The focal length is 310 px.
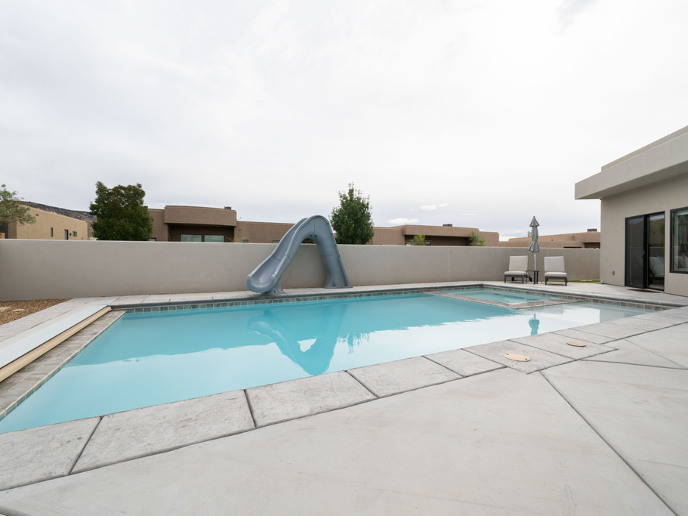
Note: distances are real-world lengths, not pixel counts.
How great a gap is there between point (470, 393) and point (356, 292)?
6.65 meters

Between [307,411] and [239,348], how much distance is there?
2.72 m

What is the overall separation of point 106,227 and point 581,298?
1131 inches

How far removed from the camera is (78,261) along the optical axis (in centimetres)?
768

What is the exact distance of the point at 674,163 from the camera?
22.9 ft

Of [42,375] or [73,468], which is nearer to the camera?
[73,468]

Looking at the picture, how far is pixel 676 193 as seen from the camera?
25.9 ft

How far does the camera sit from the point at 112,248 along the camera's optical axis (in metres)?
7.94

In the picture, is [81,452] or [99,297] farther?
[99,297]

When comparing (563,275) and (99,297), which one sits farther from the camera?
(563,275)

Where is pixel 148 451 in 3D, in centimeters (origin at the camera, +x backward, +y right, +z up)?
(-169, -103, -102)

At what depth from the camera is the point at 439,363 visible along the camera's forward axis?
9.88ft

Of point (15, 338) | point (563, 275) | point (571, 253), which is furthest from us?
point (571, 253)

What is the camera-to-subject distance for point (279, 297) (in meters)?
8.07

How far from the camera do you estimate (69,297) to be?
7.60m

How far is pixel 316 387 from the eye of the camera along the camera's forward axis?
2487mm

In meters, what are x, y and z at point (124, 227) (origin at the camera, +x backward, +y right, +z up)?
(-23.07, -15.70, 2.15)

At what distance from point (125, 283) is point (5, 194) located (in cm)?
2112

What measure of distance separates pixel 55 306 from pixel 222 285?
3.42 metres

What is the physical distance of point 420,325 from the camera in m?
5.77

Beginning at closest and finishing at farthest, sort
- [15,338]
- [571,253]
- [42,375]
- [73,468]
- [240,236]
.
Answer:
1. [73,468]
2. [42,375]
3. [15,338]
4. [571,253]
5. [240,236]

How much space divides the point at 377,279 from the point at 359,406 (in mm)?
8838

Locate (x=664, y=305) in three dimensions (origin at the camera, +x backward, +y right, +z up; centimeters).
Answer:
(-652, 683, -102)
